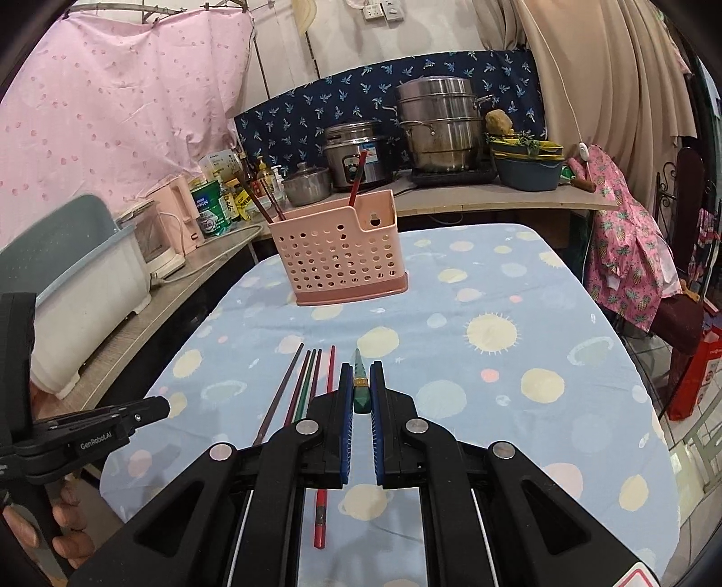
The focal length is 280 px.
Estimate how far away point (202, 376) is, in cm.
35.5
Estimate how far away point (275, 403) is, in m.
0.29
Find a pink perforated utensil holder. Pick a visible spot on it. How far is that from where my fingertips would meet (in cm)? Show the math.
Where the fingertips would meet: at (365, 380), depth ≈ 12.9 cm
Pink perforated utensil holder: at (339, 253), depth ≈ 39.3 cm
Forward = object depth - fingertip depth = 39.3 - 12.9 = 26.4 cm
Right of the fingertips ≈ -3.4 cm
Down from the fingertips ≈ -10.7 cm
Distance = sqrt(forward^2 + right^2 + down^2) = sqrt(26.4^2 + (-3.4)^2 + (-10.7)^2) = 28.7 cm
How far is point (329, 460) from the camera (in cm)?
6.5
